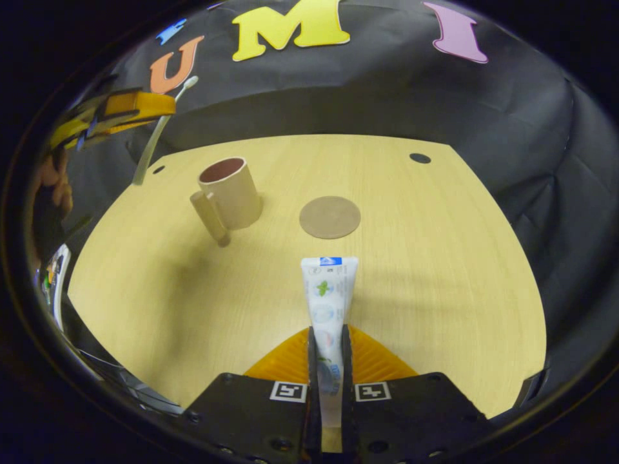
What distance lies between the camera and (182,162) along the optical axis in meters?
0.554

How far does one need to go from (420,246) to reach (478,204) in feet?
0.628

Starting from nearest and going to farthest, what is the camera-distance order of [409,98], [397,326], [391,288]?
[397,326] < [391,288] < [409,98]

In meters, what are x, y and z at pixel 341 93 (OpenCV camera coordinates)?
(0.070, -0.426, 0.437)

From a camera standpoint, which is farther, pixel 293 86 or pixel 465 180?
pixel 293 86

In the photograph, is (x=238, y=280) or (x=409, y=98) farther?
(x=409, y=98)

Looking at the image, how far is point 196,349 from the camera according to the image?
0.178 meters

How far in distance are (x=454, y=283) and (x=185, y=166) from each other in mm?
708

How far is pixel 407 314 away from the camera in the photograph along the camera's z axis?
187 mm

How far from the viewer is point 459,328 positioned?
0.160 m

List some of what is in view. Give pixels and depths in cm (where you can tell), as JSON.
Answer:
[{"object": "black cloth wall", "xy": [500, 116]}, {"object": "toothbrush", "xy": [155, 138]}, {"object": "tan cup", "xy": [229, 193], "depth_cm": 25.5}, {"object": "round brown coaster", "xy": [330, 216], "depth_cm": 29.9}, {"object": "desktop", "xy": [436, 270], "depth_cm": 21.8}, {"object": "white toothpaste tube", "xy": [327, 290], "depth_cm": 13.4}]

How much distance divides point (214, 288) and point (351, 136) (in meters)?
0.538

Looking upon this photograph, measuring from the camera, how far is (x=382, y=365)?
0.079m

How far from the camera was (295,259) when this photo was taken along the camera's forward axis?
0.836ft

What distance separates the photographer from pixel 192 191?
16.01 inches

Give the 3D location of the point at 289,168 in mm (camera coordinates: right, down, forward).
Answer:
(-43, -149, 413)

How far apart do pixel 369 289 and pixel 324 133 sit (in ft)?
1.709

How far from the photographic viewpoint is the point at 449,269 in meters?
0.216
